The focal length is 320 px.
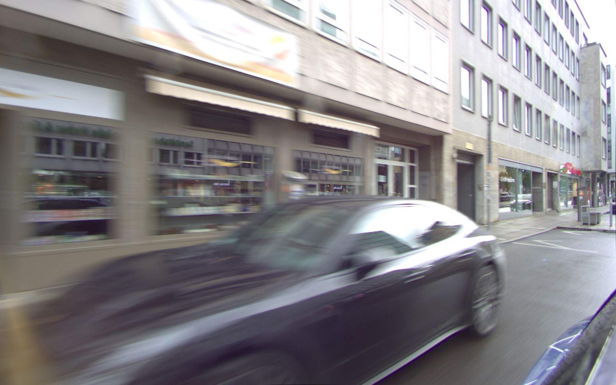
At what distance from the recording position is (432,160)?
11823mm

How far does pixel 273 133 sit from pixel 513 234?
9.06 meters

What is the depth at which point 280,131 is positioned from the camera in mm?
7271

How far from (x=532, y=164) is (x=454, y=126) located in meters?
9.87

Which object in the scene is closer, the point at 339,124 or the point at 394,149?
the point at 339,124

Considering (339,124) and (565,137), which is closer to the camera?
(339,124)

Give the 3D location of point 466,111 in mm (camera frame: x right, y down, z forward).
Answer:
(6566, -3013, 12899)

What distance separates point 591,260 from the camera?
6.99 meters

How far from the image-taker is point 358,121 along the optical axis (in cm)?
843

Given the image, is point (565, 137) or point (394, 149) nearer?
point (394, 149)

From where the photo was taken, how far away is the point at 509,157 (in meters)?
16.1

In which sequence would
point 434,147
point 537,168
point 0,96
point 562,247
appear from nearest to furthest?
point 0,96
point 562,247
point 434,147
point 537,168

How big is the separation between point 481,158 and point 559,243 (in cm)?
578

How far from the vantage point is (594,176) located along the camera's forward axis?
3181 centimetres

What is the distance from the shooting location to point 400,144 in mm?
11486

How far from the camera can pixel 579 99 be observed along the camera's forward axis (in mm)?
27530

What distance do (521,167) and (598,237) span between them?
7.57 metres

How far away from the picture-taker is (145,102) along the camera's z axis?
17.8 ft

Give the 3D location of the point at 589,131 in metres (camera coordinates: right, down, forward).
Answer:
(25.91, -4.99, 28.93)

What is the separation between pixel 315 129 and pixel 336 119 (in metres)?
0.62

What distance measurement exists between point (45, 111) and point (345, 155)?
6.84 metres

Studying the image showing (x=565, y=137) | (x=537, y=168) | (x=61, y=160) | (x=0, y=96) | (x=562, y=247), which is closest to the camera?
(x=0, y=96)

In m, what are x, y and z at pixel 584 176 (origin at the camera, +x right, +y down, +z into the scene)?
(25.13, -1.09, 28.55)
